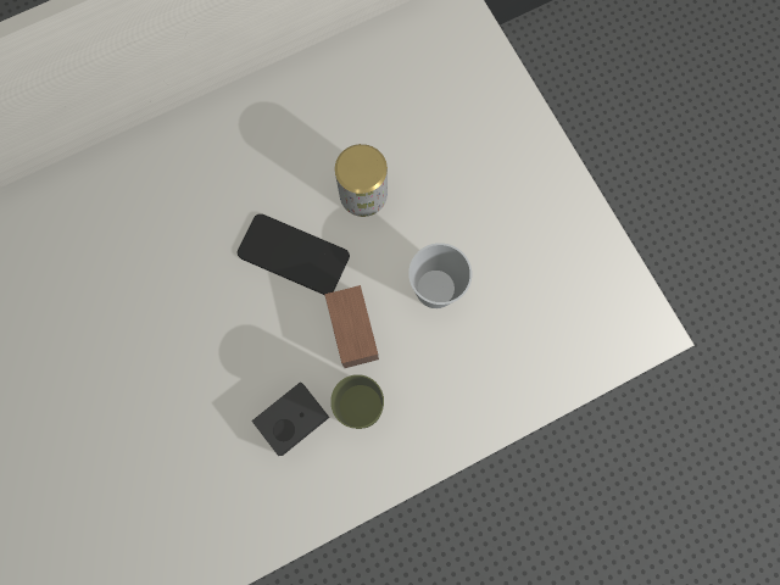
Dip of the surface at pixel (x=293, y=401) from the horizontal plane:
0 deg
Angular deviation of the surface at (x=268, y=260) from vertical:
90 deg
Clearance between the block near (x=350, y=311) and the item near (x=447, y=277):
7 cm
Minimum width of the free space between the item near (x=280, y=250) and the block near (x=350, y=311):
1 cm
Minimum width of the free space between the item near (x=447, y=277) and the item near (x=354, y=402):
13 cm
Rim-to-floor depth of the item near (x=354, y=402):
11 cm
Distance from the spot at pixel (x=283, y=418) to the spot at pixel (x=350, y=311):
17 cm
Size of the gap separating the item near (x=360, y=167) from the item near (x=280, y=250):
6 cm
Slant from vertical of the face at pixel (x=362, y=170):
90 deg
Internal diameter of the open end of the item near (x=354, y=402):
7 cm
